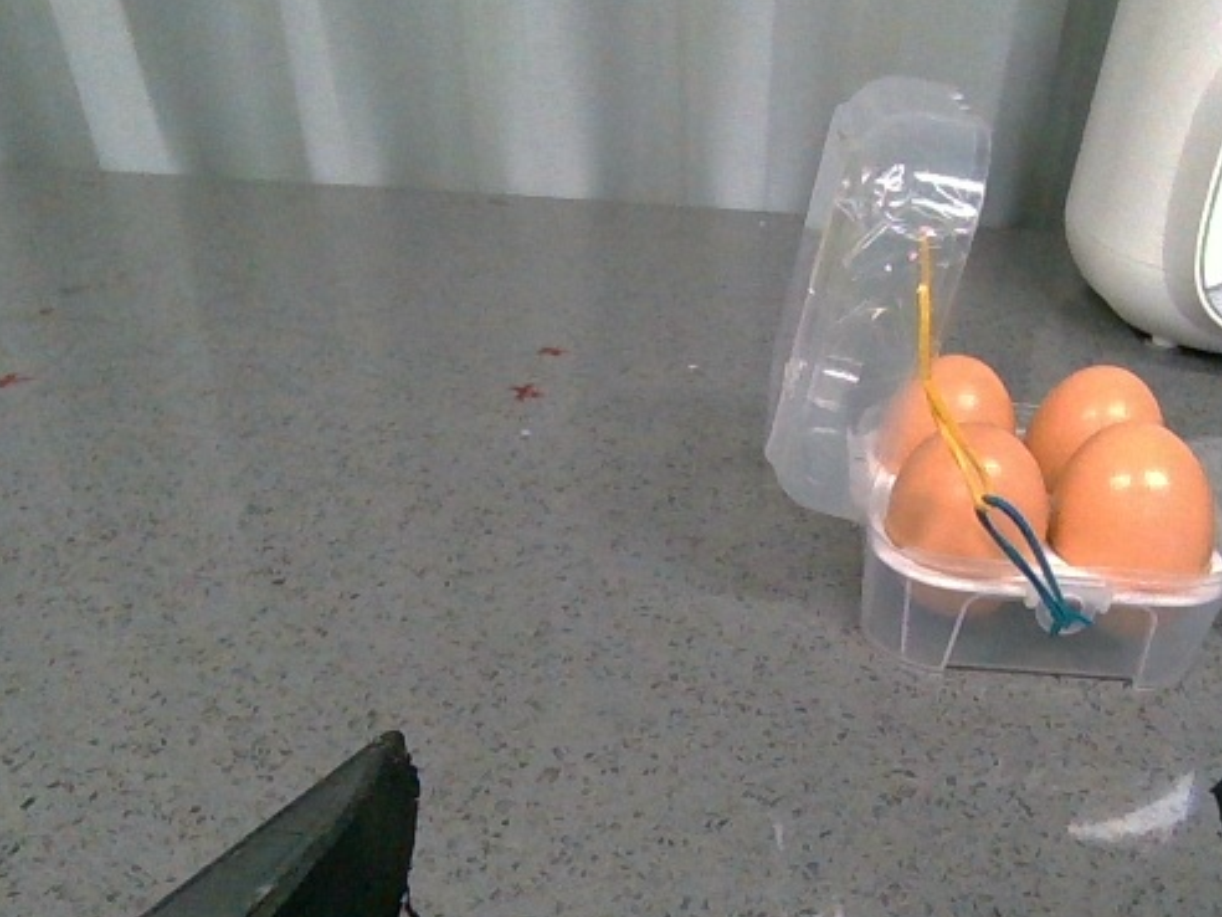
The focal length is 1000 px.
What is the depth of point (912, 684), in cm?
26.6
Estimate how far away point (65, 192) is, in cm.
66.6
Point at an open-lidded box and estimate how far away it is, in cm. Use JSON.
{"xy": [935, 597], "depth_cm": 25.5}
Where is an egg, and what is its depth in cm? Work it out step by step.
Position in the image: (1133, 495)
Endpoints: (1055, 491), (1213, 503)
Size in the image = √((1213 − 1055)² + (503 − 491)²) = 158 px
Physical size ≈ 4.0 cm
Distance = focal length × physical size ÷ size in the image = 1000 × 4.0 ÷ 158 = 25.3 cm
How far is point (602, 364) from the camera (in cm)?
44.8
